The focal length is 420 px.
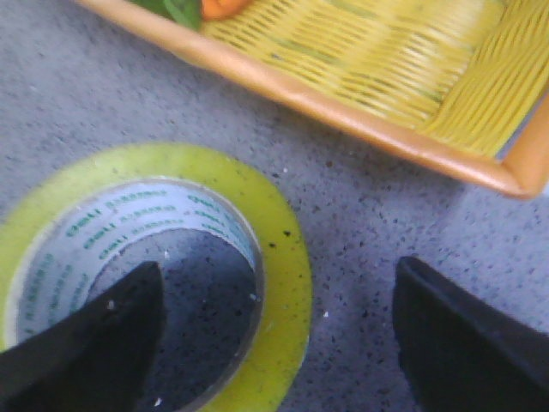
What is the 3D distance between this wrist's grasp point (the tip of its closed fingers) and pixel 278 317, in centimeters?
0.8

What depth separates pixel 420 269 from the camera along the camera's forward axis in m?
0.107

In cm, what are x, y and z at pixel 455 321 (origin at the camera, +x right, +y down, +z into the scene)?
(3.5, 2.6, 8.4)

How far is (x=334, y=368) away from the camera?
0.532 feet

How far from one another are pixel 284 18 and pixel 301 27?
0.038ft

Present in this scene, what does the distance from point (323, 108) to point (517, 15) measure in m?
0.142

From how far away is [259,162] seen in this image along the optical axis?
0.201 meters

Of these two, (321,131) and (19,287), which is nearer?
(19,287)

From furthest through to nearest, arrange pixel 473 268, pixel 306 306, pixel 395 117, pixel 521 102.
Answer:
1. pixel 395 117
2. pixel 473 268
3. pixel 521 102
4. pixel 306 306

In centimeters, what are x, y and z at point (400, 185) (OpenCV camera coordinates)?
(5.8, -0.1, 19.6)

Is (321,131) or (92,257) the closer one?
(92,257)

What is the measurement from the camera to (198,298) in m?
0.174

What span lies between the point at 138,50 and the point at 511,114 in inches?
7.26

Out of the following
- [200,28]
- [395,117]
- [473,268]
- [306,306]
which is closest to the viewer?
[306,306]

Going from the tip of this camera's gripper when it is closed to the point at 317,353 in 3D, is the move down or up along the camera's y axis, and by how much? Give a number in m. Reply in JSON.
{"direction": "down", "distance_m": 0.031}

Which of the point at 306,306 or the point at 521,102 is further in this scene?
the point at 521,102

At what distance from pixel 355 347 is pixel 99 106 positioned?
0.167m

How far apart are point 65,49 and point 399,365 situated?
0.229 metres

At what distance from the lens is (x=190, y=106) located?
0.706ft

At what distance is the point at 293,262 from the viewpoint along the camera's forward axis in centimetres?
13.0

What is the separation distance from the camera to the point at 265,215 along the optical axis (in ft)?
0.451

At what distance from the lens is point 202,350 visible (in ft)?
0.543

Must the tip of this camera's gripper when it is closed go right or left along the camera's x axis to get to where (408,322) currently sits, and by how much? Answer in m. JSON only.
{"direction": "right", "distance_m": 0.031}

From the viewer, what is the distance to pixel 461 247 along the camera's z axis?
0.182 metres

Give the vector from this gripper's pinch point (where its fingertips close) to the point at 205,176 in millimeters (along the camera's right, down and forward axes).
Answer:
(-24, -37, 29)

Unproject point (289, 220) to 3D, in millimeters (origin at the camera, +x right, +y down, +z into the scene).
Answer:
(5, 10, 136)
